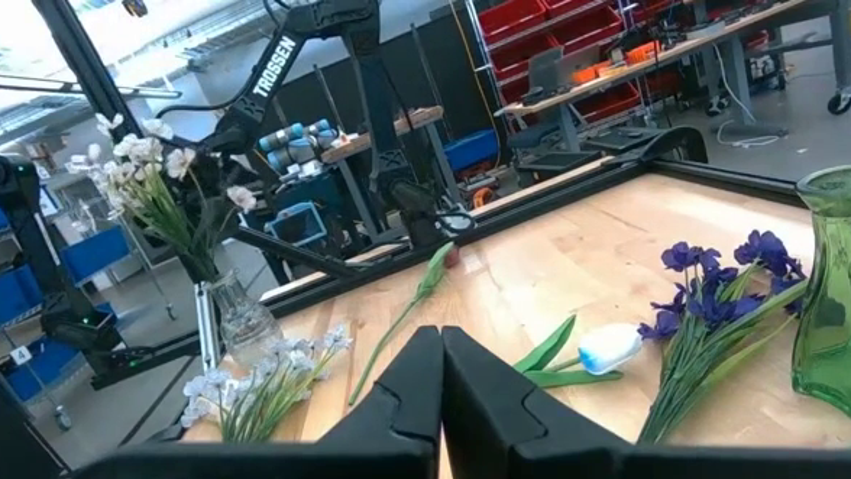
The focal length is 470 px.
Report the distance the green vase at x=827, y=188 lies ahead of the fingertips along the gripper's heading.
[A] 13.2 centimetres
[B] 27.9 centimetres
[C] 6.2 centimetres
[D] 59.0 centimetres

A

vertical gripper-frame offset to the green vase at x=827, y=188?

Up 0.9 centimetres

What direction, left or right, puts the gripper in line with the green vase at x=827, y=188?
[A] left
[B] right

B

